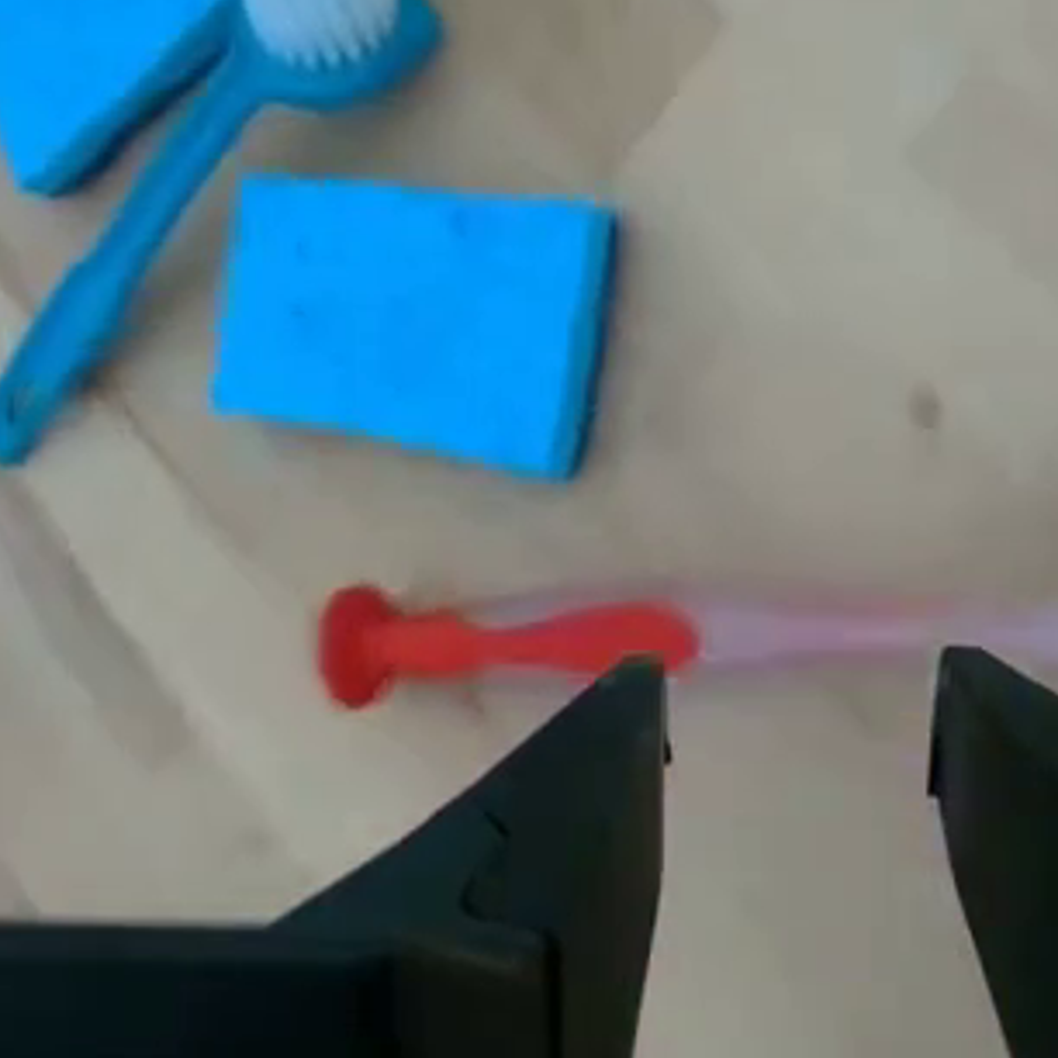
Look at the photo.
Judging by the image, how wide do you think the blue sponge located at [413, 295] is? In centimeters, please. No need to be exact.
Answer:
6
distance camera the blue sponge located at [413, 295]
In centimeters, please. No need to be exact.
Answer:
27
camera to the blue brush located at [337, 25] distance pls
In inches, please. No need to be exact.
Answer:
10
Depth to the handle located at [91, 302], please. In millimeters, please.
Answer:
308
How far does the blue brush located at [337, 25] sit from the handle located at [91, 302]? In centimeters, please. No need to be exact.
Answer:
11
